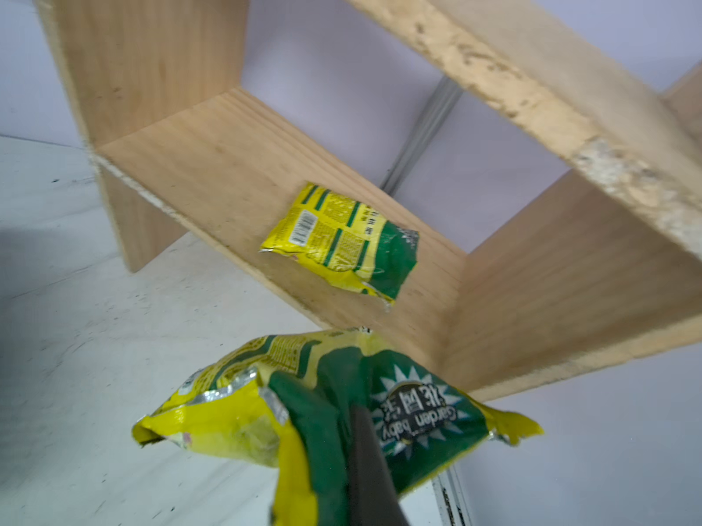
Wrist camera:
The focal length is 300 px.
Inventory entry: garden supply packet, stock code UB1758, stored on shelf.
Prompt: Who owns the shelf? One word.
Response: Unknown

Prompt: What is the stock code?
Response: UB1758

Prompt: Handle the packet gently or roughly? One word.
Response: Gently

Prompt: Estimate the distance from the camera to the twin bag seen at [342, 241]. (Unit: metres)
Response: 0.274 metres

Prompt: Find the distance between the point at [570, 303] and the camera. (Unit: metres)
Response: 0.193 metres

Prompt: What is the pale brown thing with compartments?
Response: A wooden shelf

